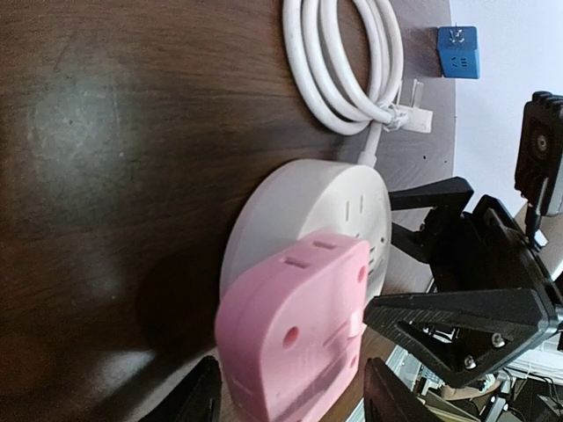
Turn this photo upside down. Is the blue cube plug then to the right or left of the gripper?

Left.

Measuring how far the blue cube plug is from the pink socket block near [290, 327], with the tape's end hooked on the blue cube plug, which way does the tape run across the photo: left or right?

Left.

Sorting items by how far they are from the camera, closest first, does the pink socket block near [290, 327] come after the blue cube plug?

No.

Picture a shutter sliding up over the image from the bottom. Which gets covered first: the pink socket block near [290, 327] or the blue cube plug?

The pink socket block.

